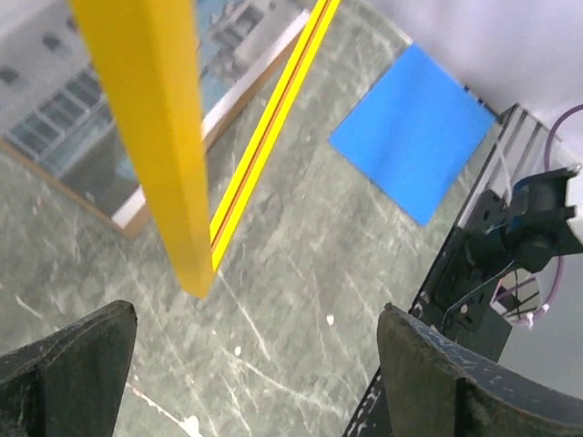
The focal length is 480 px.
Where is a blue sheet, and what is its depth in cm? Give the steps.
Position in the image: (410, 134)
Edge pixels: (369, 91), (459, 172)
Size in pixels = sqrt((459 - 369)**2 + (172 - 91)**2) = 121 px
Actual size ~ 16.1 cm
Distance = focal length * actual size / size in pixels = 480 * 16.1 / 121 = 63.9 cm
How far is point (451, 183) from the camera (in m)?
0.63
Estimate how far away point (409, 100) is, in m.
0.64
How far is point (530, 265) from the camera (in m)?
0.51
